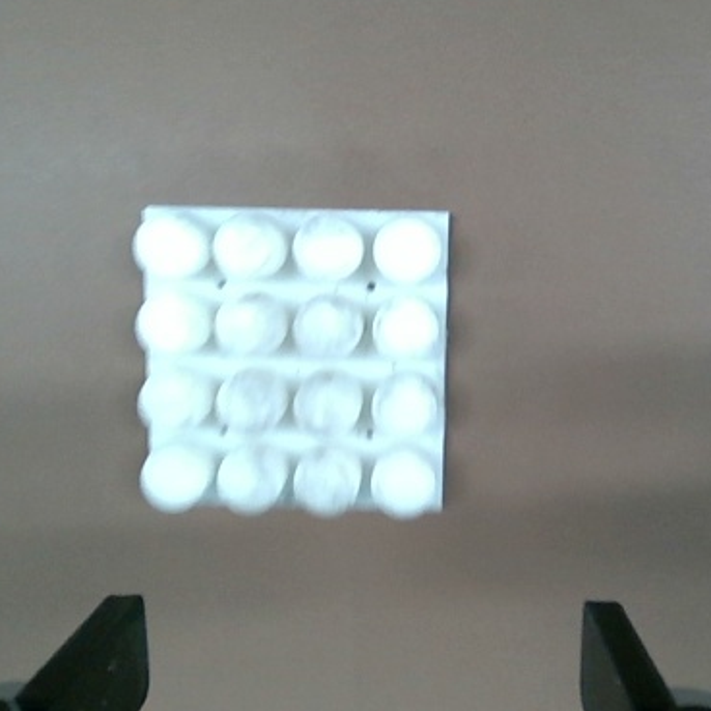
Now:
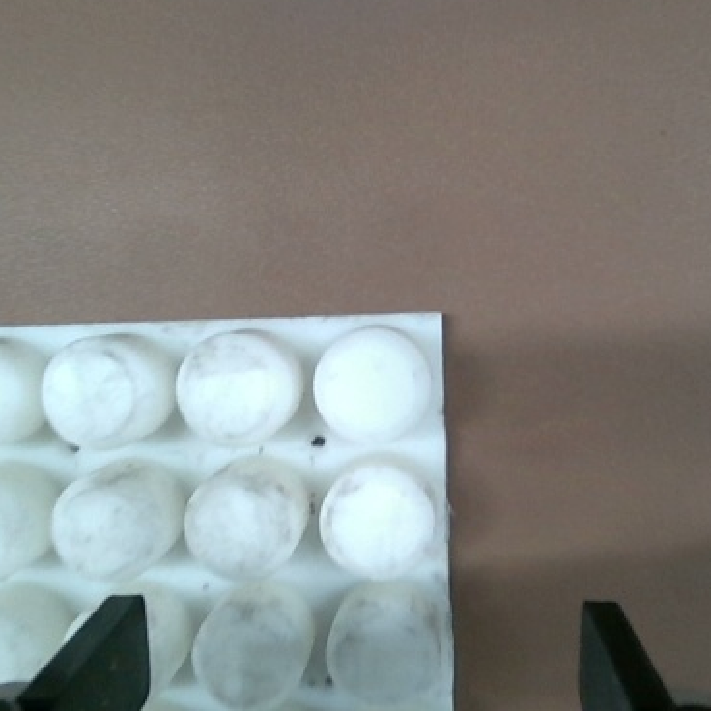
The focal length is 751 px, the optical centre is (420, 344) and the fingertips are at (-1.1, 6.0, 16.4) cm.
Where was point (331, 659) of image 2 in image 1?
[374, 408]
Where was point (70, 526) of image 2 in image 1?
[226, 324]
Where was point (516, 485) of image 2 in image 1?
[489, 319]
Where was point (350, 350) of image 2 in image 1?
[395, 229]
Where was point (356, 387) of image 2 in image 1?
[397, 251]
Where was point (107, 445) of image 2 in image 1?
[250, 278]
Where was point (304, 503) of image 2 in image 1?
[362, 320]
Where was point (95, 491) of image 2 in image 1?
[241, 305]
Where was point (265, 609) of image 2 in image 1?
[338, 379]
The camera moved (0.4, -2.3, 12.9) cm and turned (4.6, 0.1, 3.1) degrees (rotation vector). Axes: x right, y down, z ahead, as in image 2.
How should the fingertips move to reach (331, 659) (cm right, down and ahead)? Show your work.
In image 1: (374, 408)
Lens distortion: small
Without the rotation = (374, 408) rotated by (-4.6, -0.1, -3.1) degrees = (377, 472)
Parallax in y = 472 - 659 = -187 px
Pixels from centre = 472 - 344 = 128 px
Depth = (focal length · move down - pixels from centre · move ahead) / parallax = (751 · (-2.3) - 128 · 12.9) / (-187) = (-1727.3 - 1651.2) / (-187) = -3378.5 / (-187) = 18.1 cm
Right of the camera = (x - centre x) · depth / focal length = (331 - 420) · 18.1 / 751 = -2.1 cm
Down from the camera = (y - centre y) · depth / focal length = (659 - 344) · 18.1 / 751 = 7.6 cm
From the fingertips = (right, down, depth) - fingertips = (-2.1, 7.6, 18.1) - (-1.1, 6.0, 16.4) = (-1.0, 1.6, 1.7) cm
Would closing now pinch that exact spot? no
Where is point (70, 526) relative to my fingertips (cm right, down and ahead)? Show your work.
In image 1: (226, 324)
Lens distortion: small
Without the rotation = (226, 324) rotated by (-4.6, -0.1, -3.1) degrees = (225, 395)
Parallax in x = 225 - 70 = 155 px
Pixels from centre = 225 - 420 = -195 px
Depth = (focal length · move right - pixels from centre · move ahead) / parallax = (751 · 0.4 - (-195) · 12.9) / 155 = (300.4 - (-2515.5)) / 155 = 2815.9 / 155 = 18.2 cm
Right of the camera = (x - centre x) · depth / focal length = (70 - 420) · 18.2 / 751 = -8.5 cm
Down from the camera = (y - centre y) · depth / focal length = (526 - 344) · 18.2 / 751 = 4.4 cm
From the fingertips = (right, down, depth) - fingertips = (-8.5, 4.4, 18.2) - (-1.1, 6.0, 16.4) = (-7.4, -1.6, 1.8) cm
Would closing now pinch that exact spot? no
